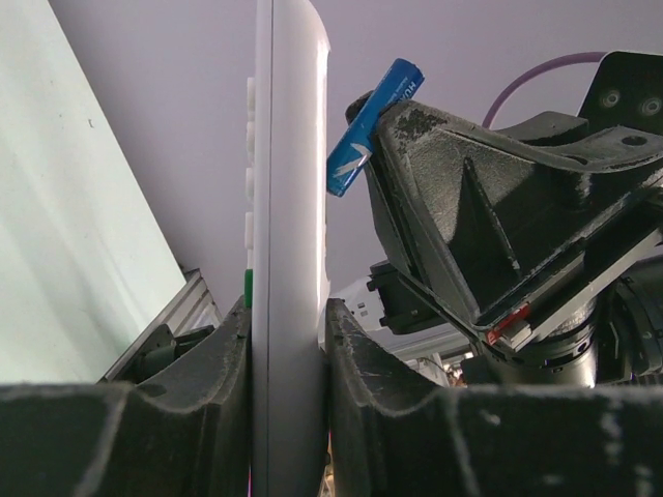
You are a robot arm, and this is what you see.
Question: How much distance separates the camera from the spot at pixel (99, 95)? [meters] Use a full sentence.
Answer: The distance from the camera to the spot at pixel (99, 95) is 0.778 m.

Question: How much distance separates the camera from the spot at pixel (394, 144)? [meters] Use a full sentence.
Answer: The distance from the camera to the spot at pixel (394, 144) is 0.127 m.

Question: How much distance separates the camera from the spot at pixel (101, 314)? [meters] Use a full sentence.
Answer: The distance from the camera to the spot at pixel (101, 314) is 0.558 m.

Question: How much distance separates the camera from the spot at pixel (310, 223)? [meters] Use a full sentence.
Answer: The distance from the camera to the spot at pixel (310, 223) is 0.105 m.

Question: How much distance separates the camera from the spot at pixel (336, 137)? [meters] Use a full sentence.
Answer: The distance from the camera to the spot at pixel (336, 137) is 0.795 m.

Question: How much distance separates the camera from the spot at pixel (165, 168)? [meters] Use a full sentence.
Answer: The distance from the camera to the spot at pixel (165, 168) is 0.817 m.

